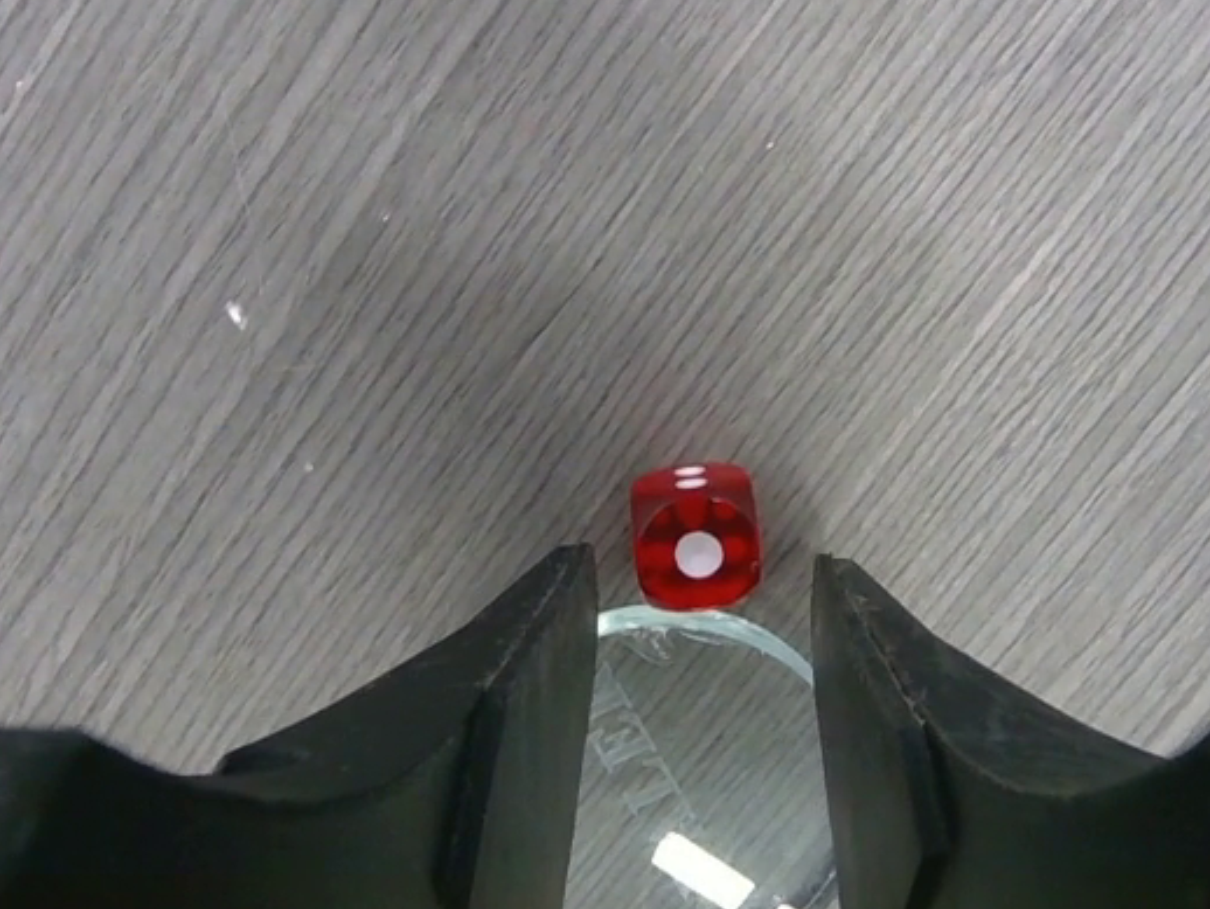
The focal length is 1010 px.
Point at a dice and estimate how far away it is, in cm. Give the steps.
Position in the image: (699, 554)
Edge pixels: (693, 463), (700, 608)
Span in pixels = sqrt((700 - 693)^2 + (608 - 463)^2) = 145 px
Actual span: about 2.1 cm
Depth = focal length * actual span / span in pixels = 1010 * 2.1 / 145 = 14.6 cm
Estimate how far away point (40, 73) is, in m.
0.138
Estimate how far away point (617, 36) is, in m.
0.141
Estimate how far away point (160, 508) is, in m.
0.151
